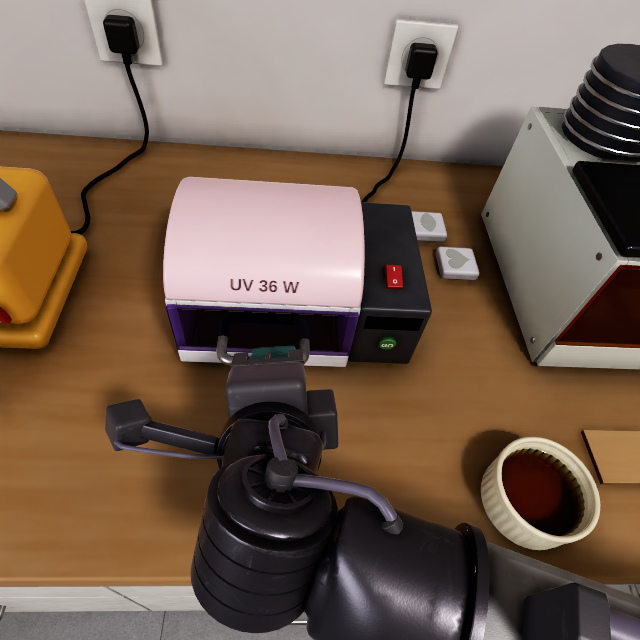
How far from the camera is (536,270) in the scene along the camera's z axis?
0.53 metres

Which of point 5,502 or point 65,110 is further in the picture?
point 65,110

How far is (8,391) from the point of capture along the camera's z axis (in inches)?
18.04

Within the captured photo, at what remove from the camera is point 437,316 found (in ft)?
1.86

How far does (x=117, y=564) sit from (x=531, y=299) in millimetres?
495

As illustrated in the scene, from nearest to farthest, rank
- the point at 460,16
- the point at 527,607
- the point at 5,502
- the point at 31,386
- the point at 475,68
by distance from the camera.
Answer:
the point at 527,607 → the point at 5,502 → the point at 31,386 → the point at 460,16 → the point at 475,68

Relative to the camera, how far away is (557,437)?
1.579ft

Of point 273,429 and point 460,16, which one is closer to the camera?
point 273,429

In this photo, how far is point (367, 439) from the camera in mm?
461

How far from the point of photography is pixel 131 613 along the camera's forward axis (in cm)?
100.1

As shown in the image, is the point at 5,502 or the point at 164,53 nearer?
the point at 5,502

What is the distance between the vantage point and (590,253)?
0.44 meters

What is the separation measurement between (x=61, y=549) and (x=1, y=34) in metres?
0.65

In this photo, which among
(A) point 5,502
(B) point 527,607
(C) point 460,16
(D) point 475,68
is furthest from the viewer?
(D) point 475,68

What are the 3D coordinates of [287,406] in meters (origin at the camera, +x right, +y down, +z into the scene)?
(-0.021, 0.057, 0.304)

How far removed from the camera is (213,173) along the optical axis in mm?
698

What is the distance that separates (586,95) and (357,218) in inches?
11.26

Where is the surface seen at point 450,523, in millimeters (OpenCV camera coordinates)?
(118, 185, 419)

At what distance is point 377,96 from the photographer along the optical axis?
2.256ft

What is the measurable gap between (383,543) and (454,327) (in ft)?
1.25

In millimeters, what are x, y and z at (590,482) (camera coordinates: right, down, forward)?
(238, 143, 407)

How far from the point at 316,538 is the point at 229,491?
1.84 inches

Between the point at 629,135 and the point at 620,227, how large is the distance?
0.447 ft
